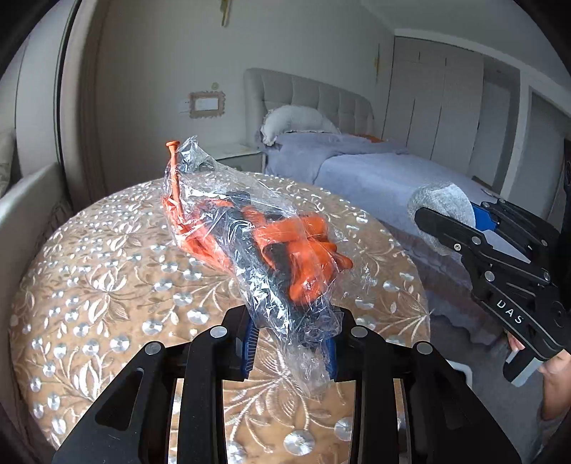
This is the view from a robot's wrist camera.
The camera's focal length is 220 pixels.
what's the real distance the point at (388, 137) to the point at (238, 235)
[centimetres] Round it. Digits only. 376
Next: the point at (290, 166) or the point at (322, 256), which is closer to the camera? point at (322, 256)
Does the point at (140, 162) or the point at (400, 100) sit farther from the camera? point at (400, 100)
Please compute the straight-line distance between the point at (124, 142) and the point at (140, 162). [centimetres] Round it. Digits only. 19
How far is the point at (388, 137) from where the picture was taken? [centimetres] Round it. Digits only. 303
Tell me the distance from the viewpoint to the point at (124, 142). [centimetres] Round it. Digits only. 99
